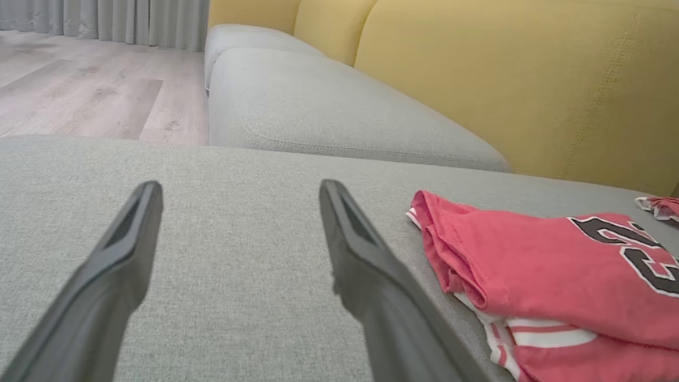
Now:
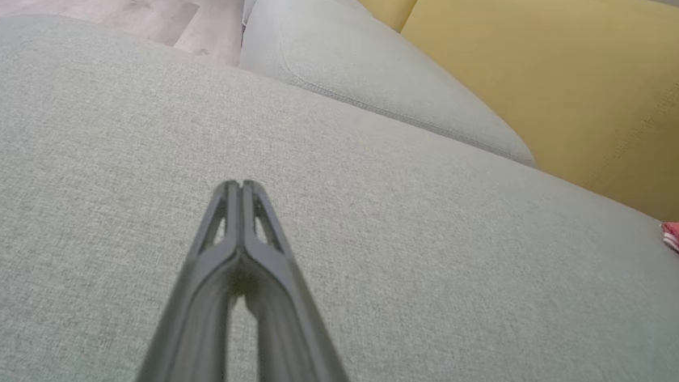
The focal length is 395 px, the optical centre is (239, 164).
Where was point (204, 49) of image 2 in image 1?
[174, 121]
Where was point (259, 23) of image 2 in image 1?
[219, 88]
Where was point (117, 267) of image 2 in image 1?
out of view
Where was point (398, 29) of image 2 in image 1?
[352, 64]
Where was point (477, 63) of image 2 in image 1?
[429, 79]
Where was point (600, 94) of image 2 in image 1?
[547, 85]
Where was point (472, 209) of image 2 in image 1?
hidden
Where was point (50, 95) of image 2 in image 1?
[10, 227]
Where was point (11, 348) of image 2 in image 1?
out of view
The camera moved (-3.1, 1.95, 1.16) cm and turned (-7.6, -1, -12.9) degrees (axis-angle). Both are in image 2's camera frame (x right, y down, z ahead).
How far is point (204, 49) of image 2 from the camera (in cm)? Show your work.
Same point in image 1: (174, 121)
Lens distortion: small
Corrected for the turn = (174, 121) rotated by (7.6, 1, 12.9) degrees = (197, 54)
Shift in x = 197 − 204 = -7 px, too small to triangulate
Estimated depth ≈ 167.2 cm
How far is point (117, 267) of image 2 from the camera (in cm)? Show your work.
Same point in image 1: out of view, so can't triangulate
Estimated depth ≈ 18.8 cm
